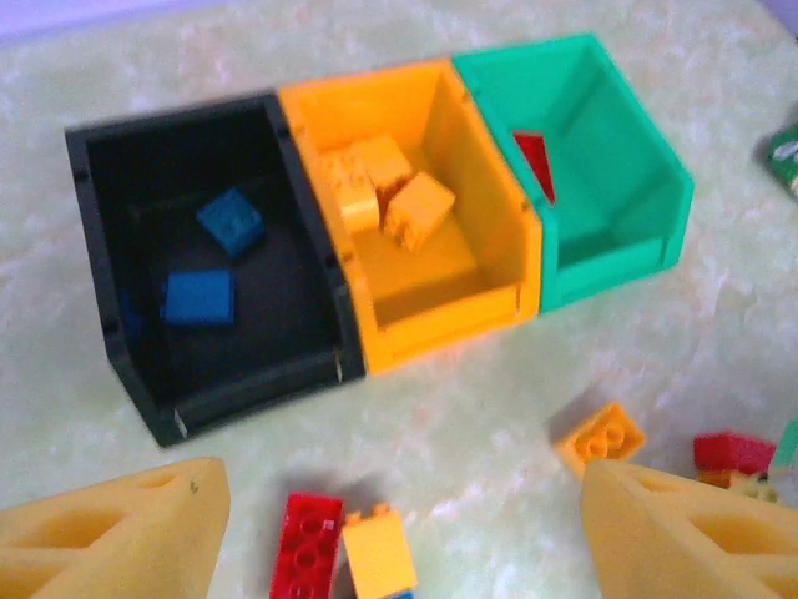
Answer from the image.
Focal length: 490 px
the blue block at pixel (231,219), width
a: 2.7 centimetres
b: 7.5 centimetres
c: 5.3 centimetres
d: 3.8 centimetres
d
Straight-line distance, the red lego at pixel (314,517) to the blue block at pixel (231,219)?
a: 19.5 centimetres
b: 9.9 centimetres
a
